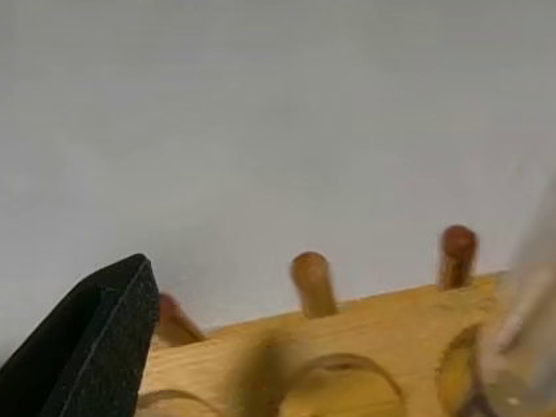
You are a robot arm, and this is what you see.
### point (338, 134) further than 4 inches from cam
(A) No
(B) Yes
B

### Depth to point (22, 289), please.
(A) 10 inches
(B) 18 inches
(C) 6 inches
A

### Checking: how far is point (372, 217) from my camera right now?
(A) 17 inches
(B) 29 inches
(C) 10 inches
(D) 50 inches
C

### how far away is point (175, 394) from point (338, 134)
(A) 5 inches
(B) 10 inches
A

